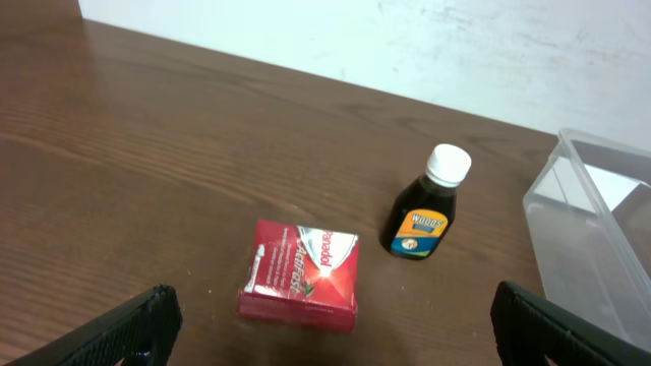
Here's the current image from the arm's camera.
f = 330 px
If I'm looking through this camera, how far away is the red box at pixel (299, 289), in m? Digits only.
0.232
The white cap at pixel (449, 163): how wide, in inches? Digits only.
1.1
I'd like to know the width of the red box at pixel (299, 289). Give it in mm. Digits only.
75
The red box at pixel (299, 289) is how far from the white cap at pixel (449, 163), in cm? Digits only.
14.4
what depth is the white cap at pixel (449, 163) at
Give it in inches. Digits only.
9.8
